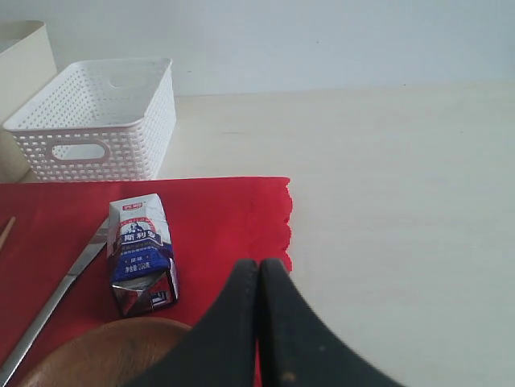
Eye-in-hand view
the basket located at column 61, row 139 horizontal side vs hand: left
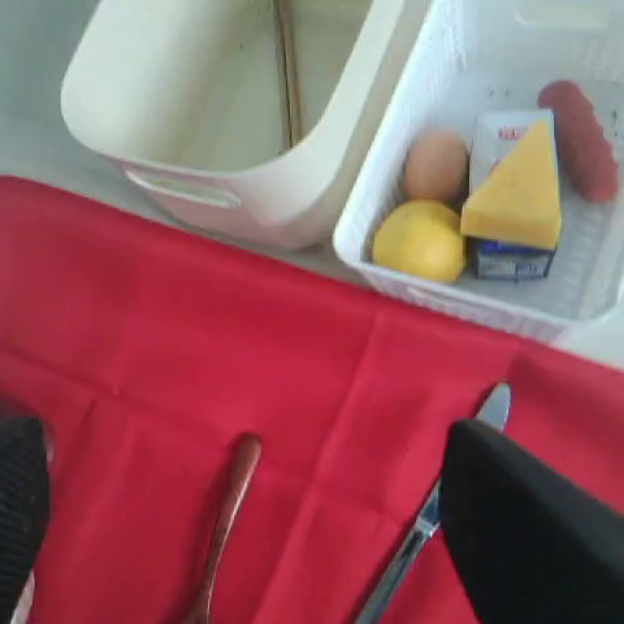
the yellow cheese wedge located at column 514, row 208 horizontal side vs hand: right
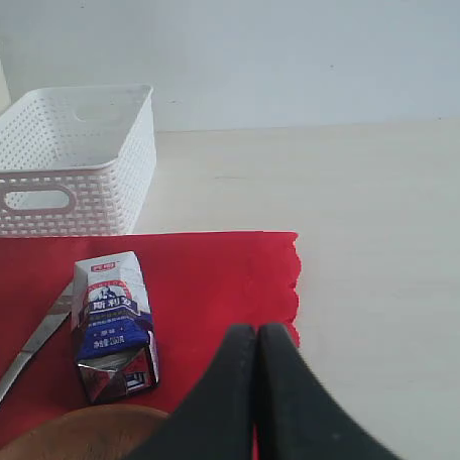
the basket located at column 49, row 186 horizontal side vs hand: left
